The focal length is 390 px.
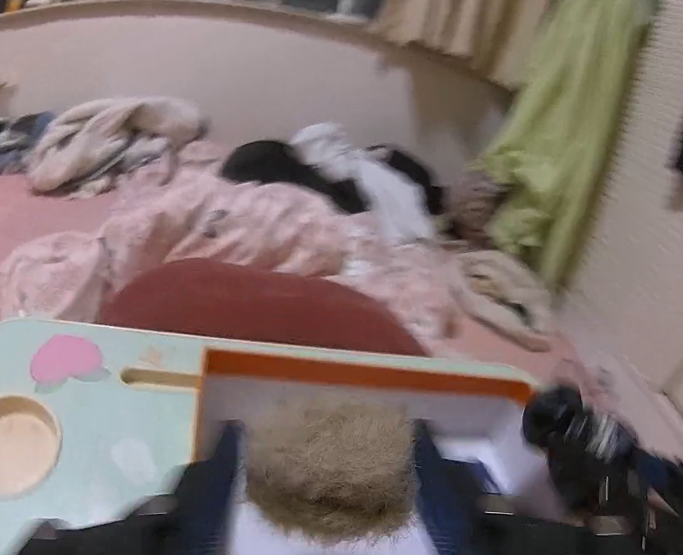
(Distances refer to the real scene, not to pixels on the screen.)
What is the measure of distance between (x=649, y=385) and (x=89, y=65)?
1.80m

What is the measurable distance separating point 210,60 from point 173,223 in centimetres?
84.5

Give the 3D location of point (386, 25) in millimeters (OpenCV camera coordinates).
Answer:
(145, -795, 1029)

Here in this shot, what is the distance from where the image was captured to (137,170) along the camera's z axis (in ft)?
2.98

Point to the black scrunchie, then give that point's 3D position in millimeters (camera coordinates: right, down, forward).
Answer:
(559, 412), at (126, 72, 187)

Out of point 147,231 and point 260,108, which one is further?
point 260,108

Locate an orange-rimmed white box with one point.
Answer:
(364, 374)

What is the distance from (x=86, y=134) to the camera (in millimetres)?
839

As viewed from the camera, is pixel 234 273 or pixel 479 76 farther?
pixel 479 76

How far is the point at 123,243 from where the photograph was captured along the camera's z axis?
465 mm

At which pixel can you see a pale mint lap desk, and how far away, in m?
[105, 437], 0.189 m

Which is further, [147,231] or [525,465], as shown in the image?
[147,231]

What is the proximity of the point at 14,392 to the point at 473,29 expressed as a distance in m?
1.33

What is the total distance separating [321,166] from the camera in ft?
3.27

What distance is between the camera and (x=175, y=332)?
293 mm

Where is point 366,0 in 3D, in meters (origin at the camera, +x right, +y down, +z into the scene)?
(0.087, -0.895, 1.018)

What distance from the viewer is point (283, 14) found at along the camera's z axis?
1.02m

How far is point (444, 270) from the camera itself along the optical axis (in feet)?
3.07

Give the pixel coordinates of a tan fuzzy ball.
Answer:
(329, 468)

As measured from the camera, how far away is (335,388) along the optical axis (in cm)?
22.2

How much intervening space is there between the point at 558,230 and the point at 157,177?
1014 millimetres
